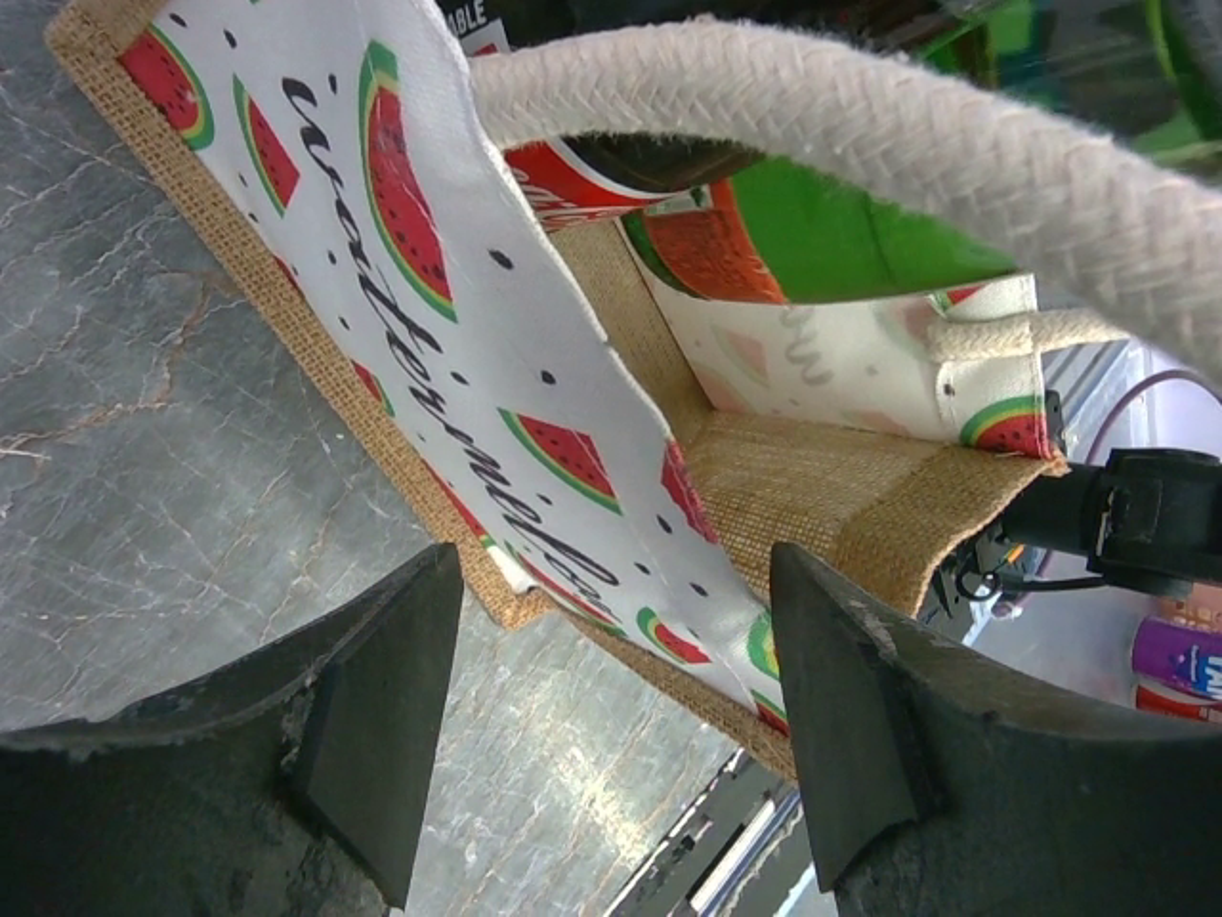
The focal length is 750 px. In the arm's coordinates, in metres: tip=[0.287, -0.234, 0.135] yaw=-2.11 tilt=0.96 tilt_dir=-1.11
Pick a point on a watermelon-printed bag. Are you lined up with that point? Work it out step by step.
Watermelon-printed bag: at (503, 362)
Spot straight below the gripper: (379, 480)
Gap right in the image ≈ -0.021 m, ignoring height (the point only appears right of the landing spot because of the viewpoint)
Gap up in the image ≈ 0.039 m
Image right, in the arm's axes = (cos(yaw), sin(yaw)) = (cos(-2.11), sin(-2.11)) = (-0.513, -0.858)
Image up, in the arm's axes = (-sin(yaw), cos(yaw)) = (0.858, -0.513)
Move = gap right × image right + gap up × image up = -0.021 × (-0.513, -0.858) + 0.039 × (0.858, -0.513) = (0.044, -0.002) m
New position = tip + move = (0.287, -0.234) + (0.044, -0.002) = (0.331, -0.236) m
Distance to move = √(0.044² + (-0.002)²) = 0.044 m
Lined up (within 0.02 m)? 0.044 ≥ 0.02, so no
